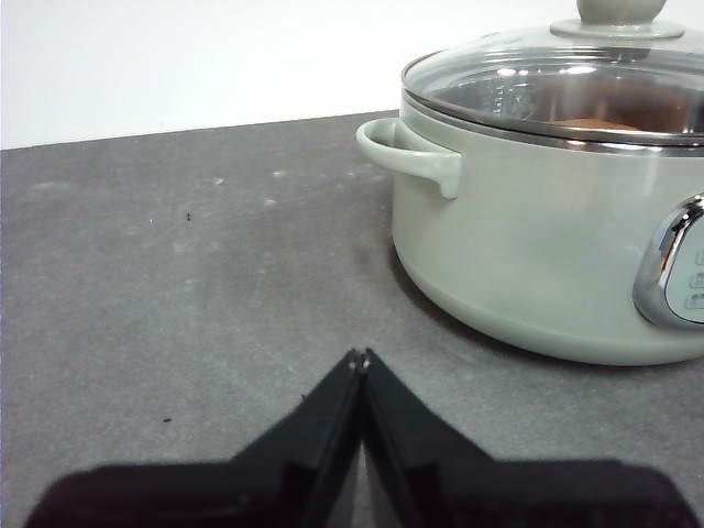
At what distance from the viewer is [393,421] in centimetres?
9.1

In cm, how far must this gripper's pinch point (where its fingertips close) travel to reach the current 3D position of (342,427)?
3.6

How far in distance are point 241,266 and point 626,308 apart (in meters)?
0.271

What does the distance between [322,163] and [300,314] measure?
0.284 meters

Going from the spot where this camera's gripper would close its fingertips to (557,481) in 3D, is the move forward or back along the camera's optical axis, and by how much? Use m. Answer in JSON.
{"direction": "back", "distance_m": 0.078}

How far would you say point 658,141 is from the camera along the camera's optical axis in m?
0.207

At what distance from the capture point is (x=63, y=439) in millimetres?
259

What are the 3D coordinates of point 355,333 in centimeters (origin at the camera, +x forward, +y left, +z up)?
(32.2, 0.3, -4.5)

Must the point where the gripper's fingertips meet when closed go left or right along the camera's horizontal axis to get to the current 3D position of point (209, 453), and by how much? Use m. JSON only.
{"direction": "left", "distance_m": 0.075}

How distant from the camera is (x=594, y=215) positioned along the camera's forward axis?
22.4 centimetres

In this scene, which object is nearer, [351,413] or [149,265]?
[351,413]

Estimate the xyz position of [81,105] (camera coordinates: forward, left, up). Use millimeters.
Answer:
(664, 368, 211)

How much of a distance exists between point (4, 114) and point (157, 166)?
0.796 feet

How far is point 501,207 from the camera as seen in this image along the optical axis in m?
0.245

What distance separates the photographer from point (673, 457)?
9.40 inches

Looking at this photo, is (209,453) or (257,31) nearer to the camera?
(209,453)

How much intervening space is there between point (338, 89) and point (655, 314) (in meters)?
0.598

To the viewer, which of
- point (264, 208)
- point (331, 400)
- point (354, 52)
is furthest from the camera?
point (354, 52)

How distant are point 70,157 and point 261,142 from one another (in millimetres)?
234

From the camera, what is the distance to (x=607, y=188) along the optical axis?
0.217 meters

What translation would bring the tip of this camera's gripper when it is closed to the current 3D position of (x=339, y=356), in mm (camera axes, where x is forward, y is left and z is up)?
(172, 13, -30)

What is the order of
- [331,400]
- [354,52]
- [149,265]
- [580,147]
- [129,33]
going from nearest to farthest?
1. [331,400]
2. [580,147]
3. [149,265]
4. [129,33]
5. [354,52]

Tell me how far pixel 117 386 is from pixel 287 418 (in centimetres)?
23.9

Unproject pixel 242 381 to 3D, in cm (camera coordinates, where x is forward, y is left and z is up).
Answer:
(29.1, 6.8, -6.8)

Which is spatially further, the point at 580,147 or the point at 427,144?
the point at 427,144

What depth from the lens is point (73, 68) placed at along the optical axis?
639 mm

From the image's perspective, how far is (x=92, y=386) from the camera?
291 millimetres
